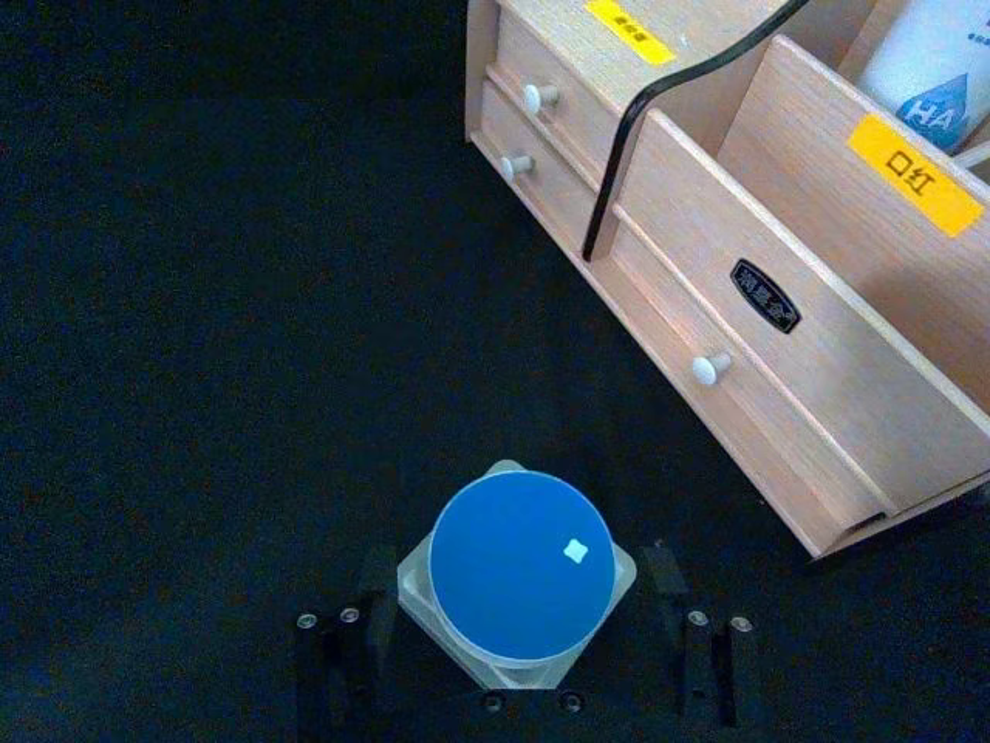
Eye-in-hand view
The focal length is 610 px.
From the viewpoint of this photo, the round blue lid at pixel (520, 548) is 17.2 cm away.
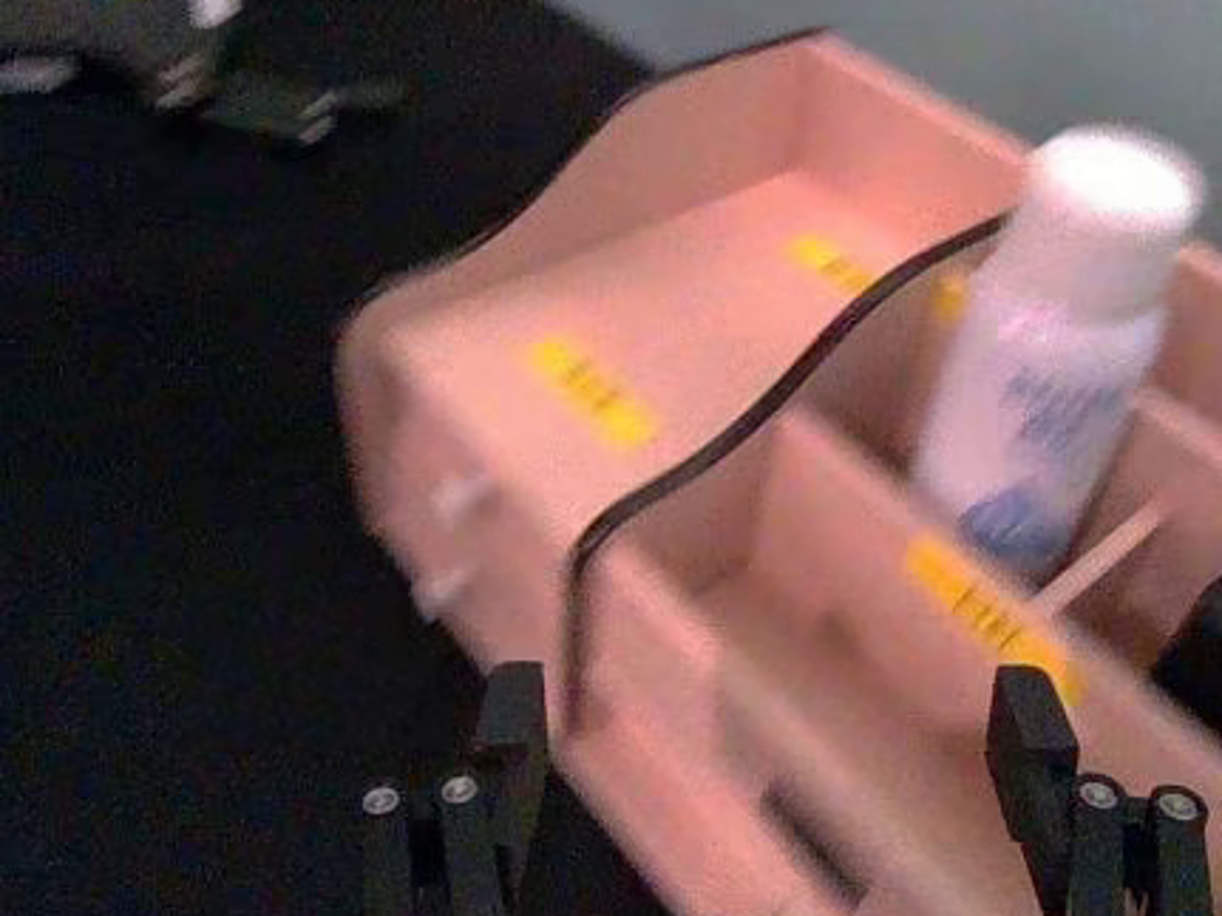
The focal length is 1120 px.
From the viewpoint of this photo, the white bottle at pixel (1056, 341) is 23.4 cm away.
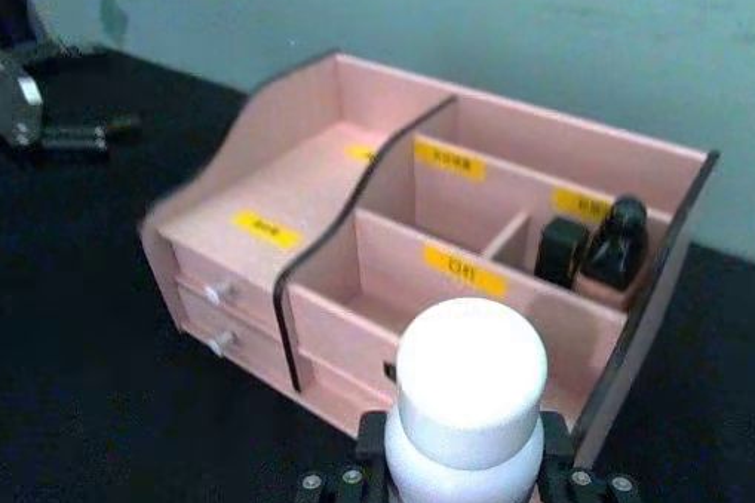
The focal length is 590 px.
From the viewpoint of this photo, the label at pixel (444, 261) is 30.8 cm away.
